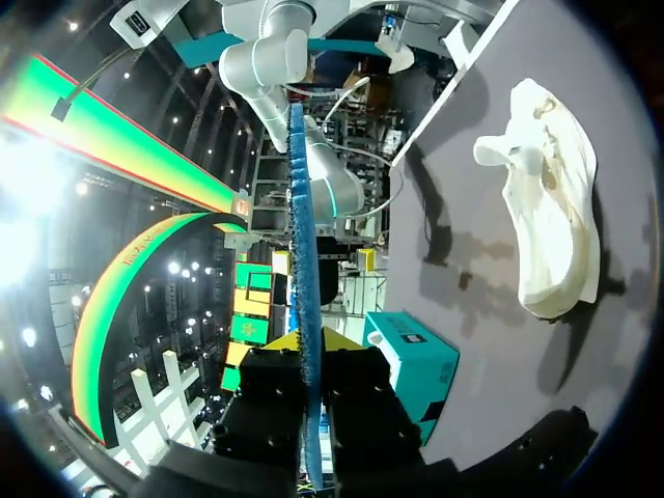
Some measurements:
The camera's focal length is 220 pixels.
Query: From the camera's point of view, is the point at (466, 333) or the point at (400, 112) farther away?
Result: The point at (400, 112) is further away.
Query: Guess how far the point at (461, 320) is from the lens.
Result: Maybe 0.38 m.
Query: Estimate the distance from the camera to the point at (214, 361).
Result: It's about 6.04 m away.
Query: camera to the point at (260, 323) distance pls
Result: Somewhere near 6.95 m.
